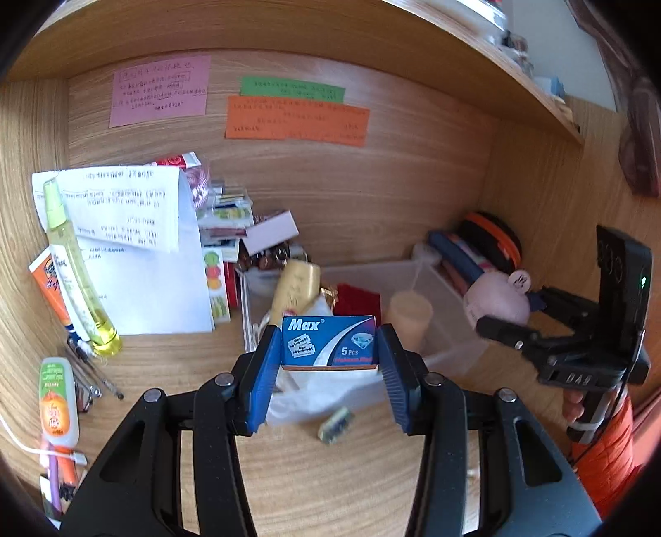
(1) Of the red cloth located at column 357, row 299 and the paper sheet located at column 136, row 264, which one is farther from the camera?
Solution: red cloth
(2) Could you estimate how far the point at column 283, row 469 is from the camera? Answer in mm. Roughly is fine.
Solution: 171
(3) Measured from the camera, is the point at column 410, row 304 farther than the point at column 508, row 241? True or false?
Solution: false
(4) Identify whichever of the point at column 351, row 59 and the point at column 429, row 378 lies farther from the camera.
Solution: point at column 351, row 59
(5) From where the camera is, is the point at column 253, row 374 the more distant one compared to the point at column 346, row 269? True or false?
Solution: false
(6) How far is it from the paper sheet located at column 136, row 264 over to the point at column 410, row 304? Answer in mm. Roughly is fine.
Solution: 312
